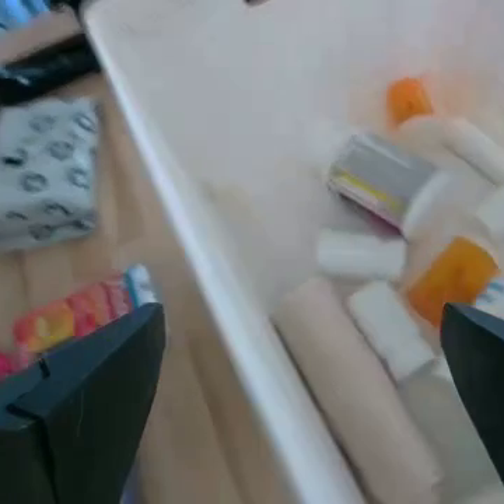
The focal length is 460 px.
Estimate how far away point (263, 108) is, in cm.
43.2
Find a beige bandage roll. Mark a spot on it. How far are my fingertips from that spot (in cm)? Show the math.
Where the fingertips would meet: at (316, 329), depth ≈ 10.9 cm
Beige bandage roll: at (381, 441), depth ≈ 29.6 cm
Forward = object depth - fingertip depth = 29.6 - 10.9 = 18.7 cm
Right of the fingertips ≈ 6.1 cm
Down from the fingertips ≈ 10.6 cm
Total distance = √(forward² + right² + down²) = √(18.7² + 6.1² + 10.6²) = 22.3 cm
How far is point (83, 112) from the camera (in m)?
0.537
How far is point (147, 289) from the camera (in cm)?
43.8
